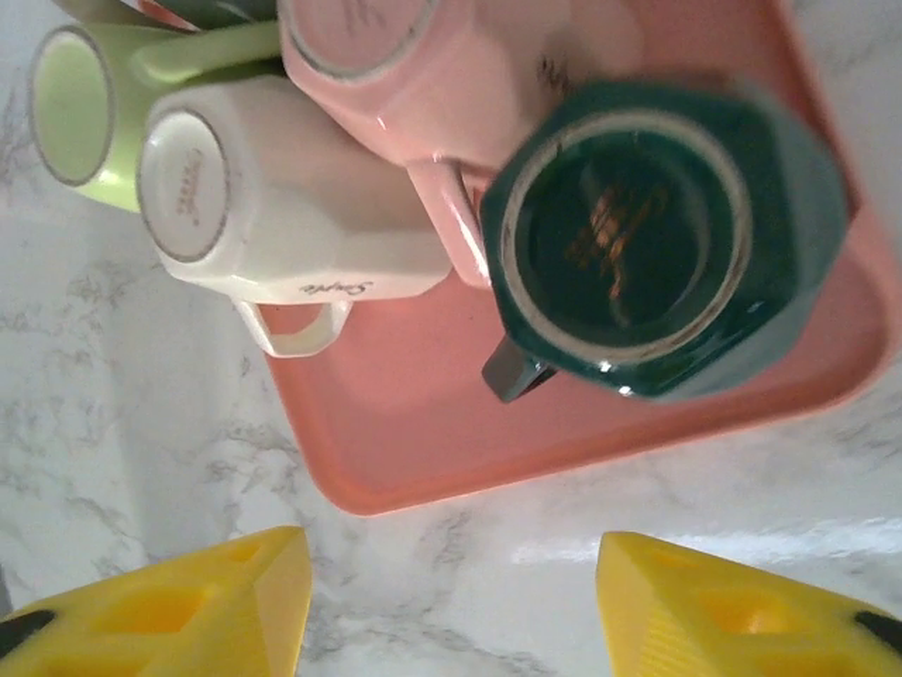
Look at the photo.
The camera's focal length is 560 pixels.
From the white mug at column 268, row 212, in which camera directions and by how much does the handle at column 512, row 374 lie? Left/right, up/down, forward/back please. Report lengths in millimeters. Positive means left and up and forward. -72, -48, +12
In the camera image, which side of the pink tray at column 423, row 453 is the gripper on: left or right? right
Quick one: left or right to back the gripper off from the dark green mug at column 656, row 233? left
Moving the handle toward the dark green mug at column 656, row 233: up or down, as seen in the picture? up
Is the handle farther from the camera or closer to it than the pink tray at column 423, row 453? closer
